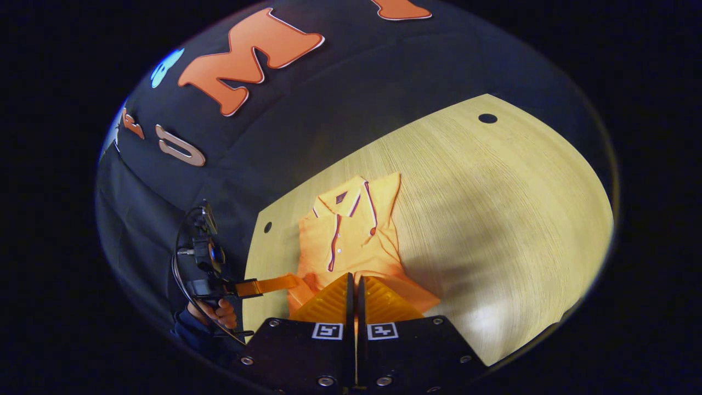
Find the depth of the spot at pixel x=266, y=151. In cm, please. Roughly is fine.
50 centimeters
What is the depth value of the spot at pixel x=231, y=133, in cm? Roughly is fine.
41 centimeters
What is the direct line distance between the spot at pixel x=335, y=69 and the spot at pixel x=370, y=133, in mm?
242 millimeters
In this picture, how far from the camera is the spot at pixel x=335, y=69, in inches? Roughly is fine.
12 inches
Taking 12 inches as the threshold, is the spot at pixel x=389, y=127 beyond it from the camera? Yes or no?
yes
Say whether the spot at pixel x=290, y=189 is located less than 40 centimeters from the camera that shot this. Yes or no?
no
